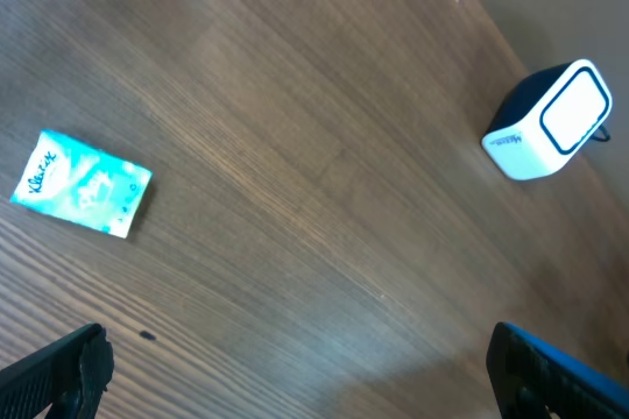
fingertip advance needed to reach the crinkled packet (metres): 0.162
the crinkled packet left/right of gripper: left
